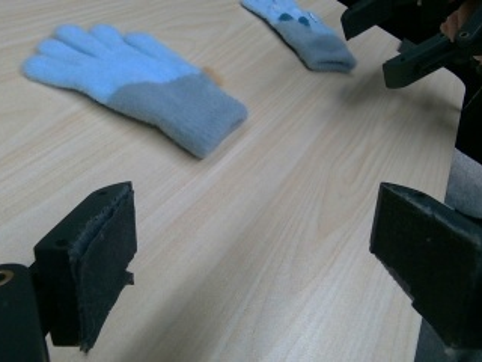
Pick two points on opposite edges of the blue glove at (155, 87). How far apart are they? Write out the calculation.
Real size: about 13.4 cm
Opposite edges: (50, 38), (237, 125)
Size in the image = sqrt((237 - 50)^2 + (125 - 38)^2) = 206 px
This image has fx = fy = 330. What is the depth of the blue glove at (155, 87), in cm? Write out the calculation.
Depth = focal length * real size / size in the image = 330 * 13.4 / 206 = 21.5 cm
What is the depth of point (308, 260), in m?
0.177
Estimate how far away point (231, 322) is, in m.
0.145
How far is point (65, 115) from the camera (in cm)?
18.4
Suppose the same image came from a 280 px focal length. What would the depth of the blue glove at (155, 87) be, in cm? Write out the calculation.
Depth = focal length * real size / size in the image = 280 * 13.4 / 206 = 18.2 cm
